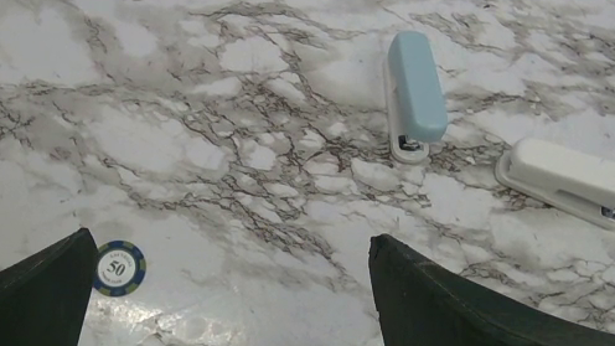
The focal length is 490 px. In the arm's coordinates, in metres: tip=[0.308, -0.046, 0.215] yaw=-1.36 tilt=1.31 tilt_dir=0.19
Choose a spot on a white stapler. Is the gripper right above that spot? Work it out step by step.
White stapler: pixel (597, 189)
Spot straight below the gripper: (218, 337)
Error right in the picture ≈ 0.266 m
Error up in the picture ≈ 0.097 m
Picture right, in the arm's axes = (cos(yaw), sin(yaw)) = (cos(-1.36), sin(-1.36)) = (0.209, -0.978)
Picture up, in the arm's axes = (-sin(yaw), cos(yaw)) = (0.978, 0.209)
Move = error right × picture right + error up × picture up = 0.266 × (0.209, -0.978) + 0.097 × (0.978, 0.209) = (0.150, -0.240) m
Goal = tip + move = (0.308, -0.046) + (0.150, -0.240) = (0.458, -0.286) m
Length of the move = √(0.150² + (-0.240)²) = 0.283 m
Lined up (within 0.02 m)? 0.283 ≥ 0.02, so no
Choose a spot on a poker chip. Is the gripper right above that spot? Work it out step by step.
Poker chip: pixel (119, 275)
Spot straight below the gripper: (218, 337)
Error right in the picture ≈ -0.070 m
Error up in the picture ≈ 0.041 m
Picture right, in the arm's axes = (cos(yaw), sin(yaw)) = (cos(-1.36), sin(-1.36)) = (0.209, -0.978)
Picture up, in the arm's axes = (-sin(yaw), cos(yaw)) = (0.978, 0.209)
Move = error right × picture right + error up × picture up = -0.070 × (0.209, -0.978) + 0.041 × (0.978, 0.209) = (0.025, 0.077) m
Goal = tip + move = (0.308, -0.046) + (0.025, 0.077) = (0.333, 0.031) m
Length of the move = √(0.025² + 0.077²) = 0.081 m
Lined up (within 0.02 m)? 0.081 ≥ 0.02, so no
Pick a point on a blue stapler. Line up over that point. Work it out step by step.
Blue stapler: pixel (414, 98)
Spot straight below the gripper: (218, 337)
Error right in the picture ≈ 0.140 m
Error up in the picture ≈ 0.165 m
Picture right, in the arm's axes = (cos(yaw), sin(yaw)) = (cos(-1.36), sin(-1.36)) = (0.209, -0.978)
Picture up, in the arm's axes = (-sin(yaw), cos(yaw)) = (0.978, 0.209)
Move = error right × picture right + error up × picture up = 0.140 × (0.209, -0.978) + 0.165 × (0.978, 0.209) = (0.191, -0.102) m
Goal = tip + move = (0.308, -0.046) + (0.191, -0.102) = (0.499, -0.148) m
Length of the move = √(0.191² + (-0.102)²) = 0.217 m
Lined up before the move (within 0.02 m)? 0.217 ≥ 0.02, so no
